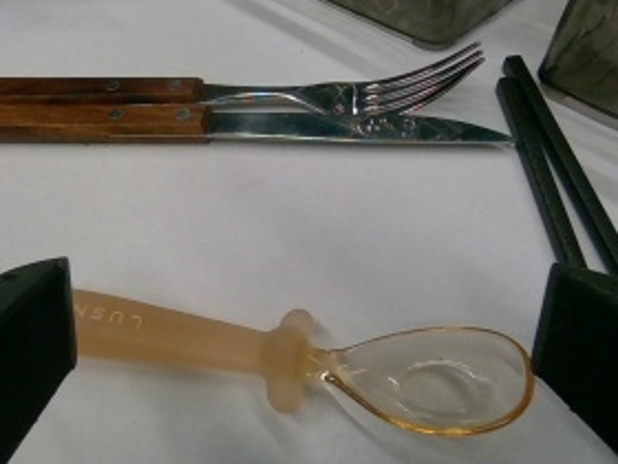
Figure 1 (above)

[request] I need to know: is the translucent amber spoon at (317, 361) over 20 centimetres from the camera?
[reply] No
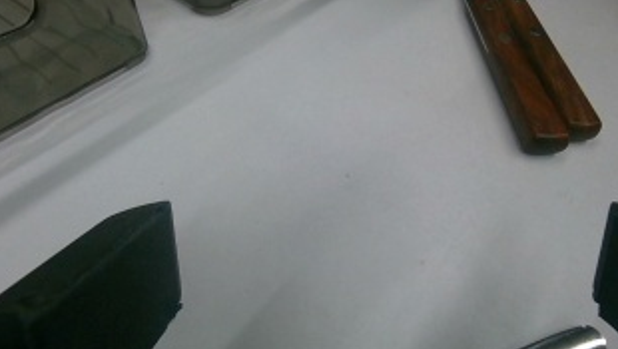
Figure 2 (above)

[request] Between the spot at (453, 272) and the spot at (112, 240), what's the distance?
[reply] Around 9.4 centimetres
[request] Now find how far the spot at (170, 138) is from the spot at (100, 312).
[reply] Around 9.7 centimetres
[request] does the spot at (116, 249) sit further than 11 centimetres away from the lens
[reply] No
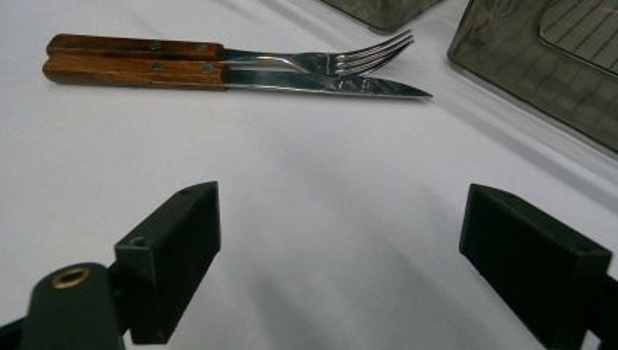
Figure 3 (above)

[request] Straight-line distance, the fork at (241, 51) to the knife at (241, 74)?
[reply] Around 1.9 centimetres
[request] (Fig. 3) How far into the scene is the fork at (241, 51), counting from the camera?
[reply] Around 17.8 centimetres
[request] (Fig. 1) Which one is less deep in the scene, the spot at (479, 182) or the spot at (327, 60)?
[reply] The spot at (479, 182)
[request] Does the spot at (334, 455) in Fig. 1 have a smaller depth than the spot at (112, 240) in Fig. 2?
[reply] No
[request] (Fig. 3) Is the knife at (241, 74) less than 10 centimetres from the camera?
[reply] No
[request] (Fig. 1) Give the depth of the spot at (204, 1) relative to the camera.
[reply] Around 24.5 centimetres
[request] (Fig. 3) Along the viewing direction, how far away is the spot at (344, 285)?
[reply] Around 11.3 centimetres
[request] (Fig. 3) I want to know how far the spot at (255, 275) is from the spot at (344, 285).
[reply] Around 3.2 centimetres
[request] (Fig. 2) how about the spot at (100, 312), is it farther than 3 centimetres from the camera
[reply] Yes
